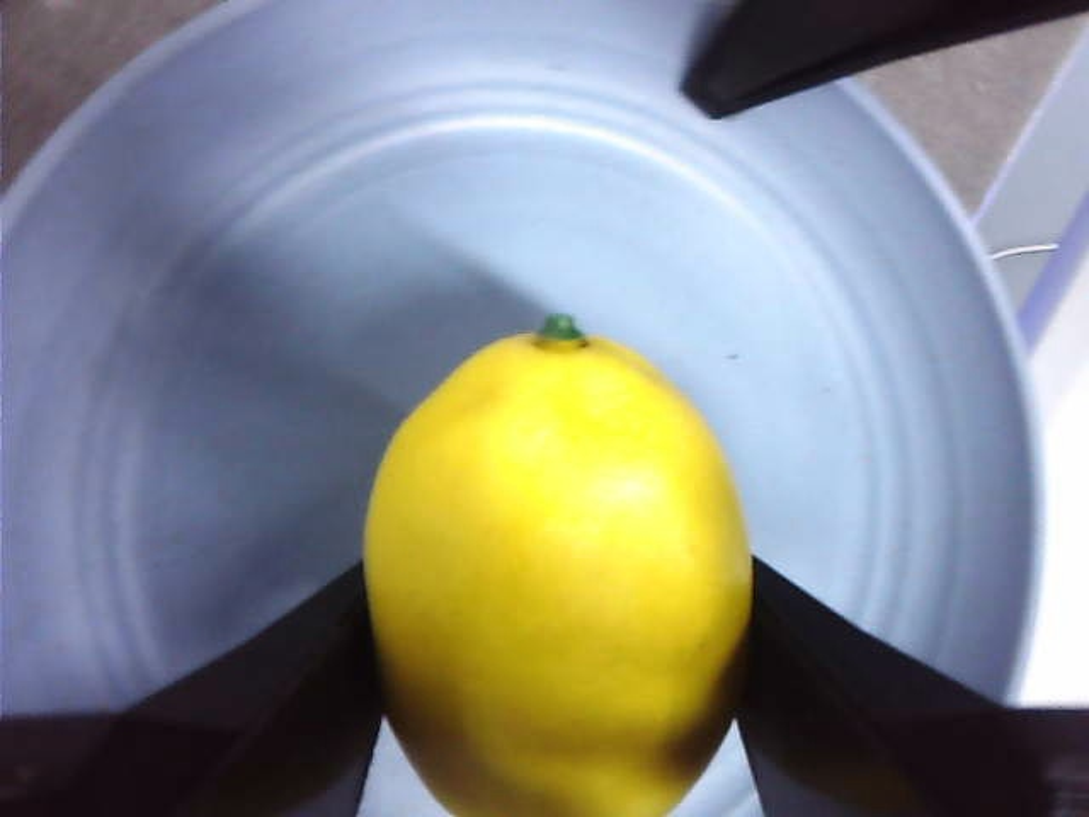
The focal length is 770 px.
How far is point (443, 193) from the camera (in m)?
0.18
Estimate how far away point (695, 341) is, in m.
0.19
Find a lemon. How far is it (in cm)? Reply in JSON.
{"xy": [557, 571], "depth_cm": 9.1}
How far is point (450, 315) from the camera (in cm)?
18.2
